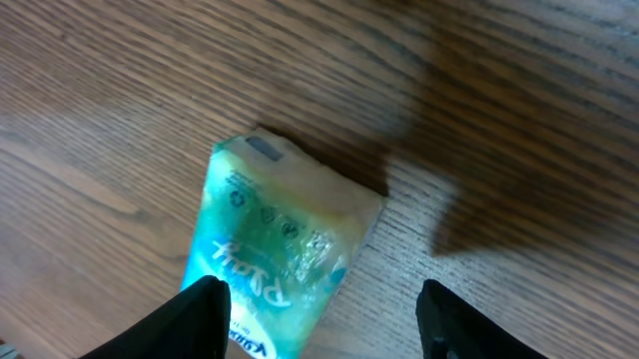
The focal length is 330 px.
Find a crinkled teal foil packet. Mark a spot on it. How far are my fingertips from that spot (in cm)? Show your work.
Where the fingertips would meet: at (317, 295), depth ≈ 9.5 cm
Crinkled teal foil packet: at (287, 217), depth ≈ 8.9 cm
Forward = object depth - fingertip depth = 8.9 - 9.5 = -0.6 cm
Right of the fingertips ≈ -0.8 cm
Down from the fingertips ≈ -2.3 cm
Total distance = √(forward² + right² + down²) = √((-0.6)² + (-0.8)² + (-2.3)²) = 2.5 cm
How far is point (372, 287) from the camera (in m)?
0.123
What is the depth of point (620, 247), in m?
0.086
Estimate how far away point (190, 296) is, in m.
0.078
